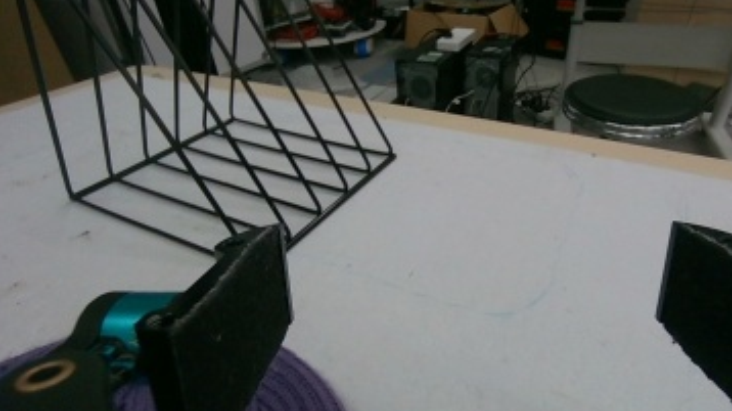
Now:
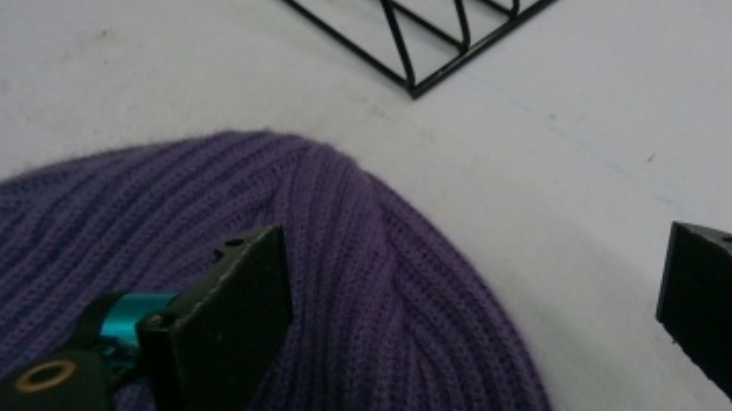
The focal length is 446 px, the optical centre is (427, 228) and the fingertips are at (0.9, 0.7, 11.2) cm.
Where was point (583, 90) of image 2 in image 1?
[368, 247]
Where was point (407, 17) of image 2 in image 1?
[241, 225]
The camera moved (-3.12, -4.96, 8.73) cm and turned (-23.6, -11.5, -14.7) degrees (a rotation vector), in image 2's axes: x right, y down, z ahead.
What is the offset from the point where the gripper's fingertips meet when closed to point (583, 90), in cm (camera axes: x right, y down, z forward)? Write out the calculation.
Match in image 1: (368, 247)
Lens distortion: small
Corrected for the turn = (368, 247) rotated by (23.6, 11.5, 14.7) degrees = (479, 52)
Shift in x = 479 - 583 = -104 px
Pixels from centre = 479 - 427 = 52 px
Depth = (focal length · move right - pixels from centre · move ahead) / shift = (446 · (-3.12) - 52 · 8.73) / (-104) = (-1391.52 - 453.96) / (-104) = -1845.48 / (-104) = 17.7 cm
Right of the camera = (x - centre x) · depth / focal length = (583 - 427) · 17.7 / 446 = 6.2 cm
Down from the camera = (y - centre y) · depth / focal length = (90 - 228) · 17.7 / 446 = -5.5 cm
Offset = (right, down, depth) - fingertips = (6.2, -5.5, 17.7) - (0.9, 0.7, 11.2) = (5.3, -6.2, 6.5) cm
Is that point where the fingertips would close? no
